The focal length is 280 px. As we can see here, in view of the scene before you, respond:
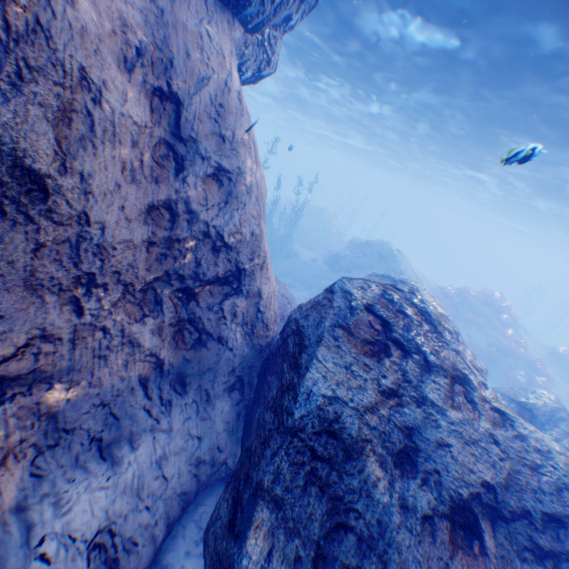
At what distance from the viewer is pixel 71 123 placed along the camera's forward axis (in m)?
2.96

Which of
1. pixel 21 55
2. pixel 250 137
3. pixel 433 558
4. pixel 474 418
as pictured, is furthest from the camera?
pixel 250 137

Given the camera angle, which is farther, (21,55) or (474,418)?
(474,418)

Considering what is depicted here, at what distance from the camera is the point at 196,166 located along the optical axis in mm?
4637

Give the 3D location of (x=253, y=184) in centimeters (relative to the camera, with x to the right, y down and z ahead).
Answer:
(-58, -190, 540)

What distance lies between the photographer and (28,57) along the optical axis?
2.50 metres

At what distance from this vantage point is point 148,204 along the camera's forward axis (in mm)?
3953

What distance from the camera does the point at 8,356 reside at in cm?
286

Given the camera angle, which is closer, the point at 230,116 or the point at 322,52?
the point at 230,116

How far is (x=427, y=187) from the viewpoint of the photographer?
43.0 m

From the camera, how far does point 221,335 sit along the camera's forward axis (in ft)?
17.4

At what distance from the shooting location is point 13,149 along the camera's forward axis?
2.53m

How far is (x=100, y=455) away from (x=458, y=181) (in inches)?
1431

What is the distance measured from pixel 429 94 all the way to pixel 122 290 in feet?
55.3

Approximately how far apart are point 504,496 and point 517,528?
14.7 inches

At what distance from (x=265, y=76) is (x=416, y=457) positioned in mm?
9000

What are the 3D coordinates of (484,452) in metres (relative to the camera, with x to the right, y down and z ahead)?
(3.05, 2.56, 4.32)

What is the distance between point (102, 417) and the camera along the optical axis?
3820mm

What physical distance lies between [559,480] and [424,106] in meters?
17.4

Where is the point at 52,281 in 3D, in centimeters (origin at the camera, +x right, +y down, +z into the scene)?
(-258, -3, 317)

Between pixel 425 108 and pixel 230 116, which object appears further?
pixel 425 108

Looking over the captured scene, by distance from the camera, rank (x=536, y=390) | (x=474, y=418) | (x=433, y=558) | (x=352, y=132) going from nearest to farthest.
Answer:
(x=433, y=558), (x=474, y=418), (x=536, y=390), (x=352, y=132)

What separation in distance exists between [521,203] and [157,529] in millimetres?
36025
